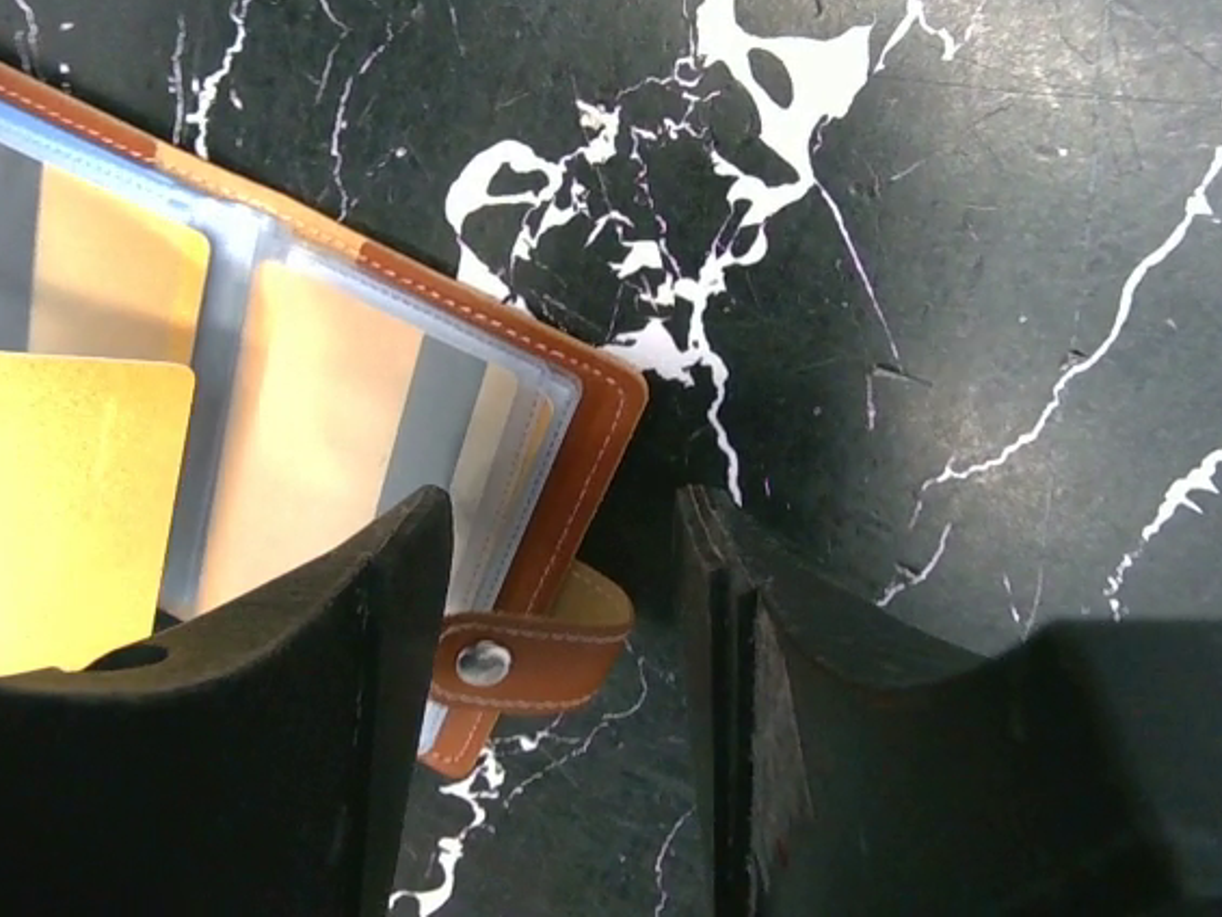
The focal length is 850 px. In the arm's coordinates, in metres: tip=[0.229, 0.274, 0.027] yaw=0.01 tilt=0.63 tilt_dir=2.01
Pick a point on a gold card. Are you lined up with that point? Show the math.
Gold card: pixel (48, 511)
Going straight down, the gripper lands at: (571, 488)
Offset right in the picture ≈ -0.078 m
Offset up in the picture ≈ 0.002 m
Picture right, in the arm's axes = (cos(yaw), sin(yaw)) = (cos(0.01), sin(0.01)) = (1.000, 0.010)
Picture up, in the arm's axes = (-sin(yaw), cos(yaw)) = (-0.010, 1.000)
Move = offset right · picture right + offset up · picture up = -0.078 · (1.000, 0.010) + 0.002 · (-0.010, 1.000) = (-0.078, 0.001) m
New position = tip + move = (0.229, 0.274) + (-0.078, 0.001) = (0.151, 0.275) m
Length of the move = √((-0.078)² + 0.001²) = 0.078 m
Lined up (within 0.02 m)? 0.078 ≥ 0.02, so no
